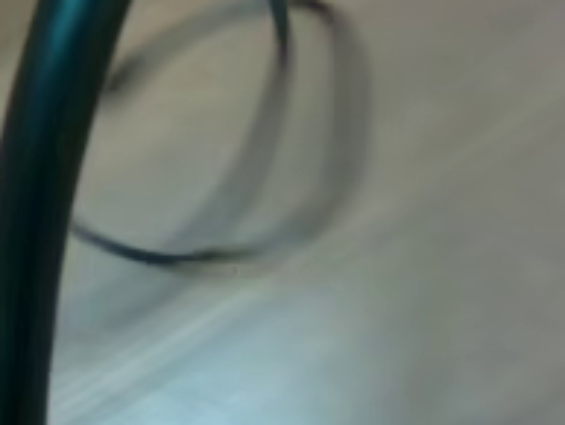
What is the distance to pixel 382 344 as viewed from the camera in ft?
1.300

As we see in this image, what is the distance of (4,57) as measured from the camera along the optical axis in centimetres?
44.5

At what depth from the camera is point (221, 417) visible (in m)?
0.387

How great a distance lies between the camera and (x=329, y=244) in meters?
0.411

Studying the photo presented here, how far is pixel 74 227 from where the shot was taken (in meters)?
0.416

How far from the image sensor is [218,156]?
1.395 feet

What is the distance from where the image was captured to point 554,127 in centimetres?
42.5

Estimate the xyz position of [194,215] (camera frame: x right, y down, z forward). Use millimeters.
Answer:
(-38, 1, 416)

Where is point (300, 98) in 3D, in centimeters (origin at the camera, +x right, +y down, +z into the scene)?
(0.5, -4.8, 43.3)

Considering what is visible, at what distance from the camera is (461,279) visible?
15.95 inches

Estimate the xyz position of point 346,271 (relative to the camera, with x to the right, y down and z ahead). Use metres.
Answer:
(0.025, 0.025, 0.407)

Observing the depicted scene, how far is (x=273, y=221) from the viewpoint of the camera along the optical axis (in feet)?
1.361
